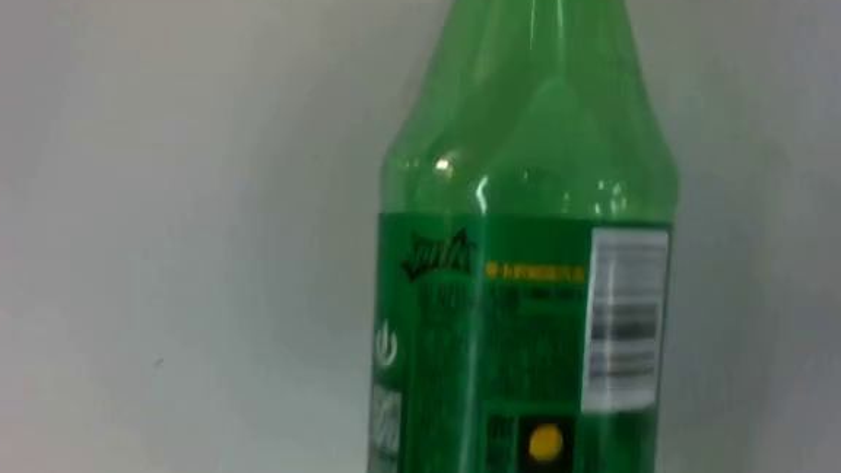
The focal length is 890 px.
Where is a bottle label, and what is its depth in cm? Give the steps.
Location: (517, 329)
Opposite edges: (373, 367), (657, 384)
Span in the image = √((657 − 373)² + (384 − 367)²) = 285 px
True span ≈ 5.4 cm
Depth = focal length × true span / span in the image = 890 × 5.4 / 285 = 16.9 cm
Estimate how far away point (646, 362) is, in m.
0.167
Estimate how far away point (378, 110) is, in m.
0.217
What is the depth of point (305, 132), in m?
0.218
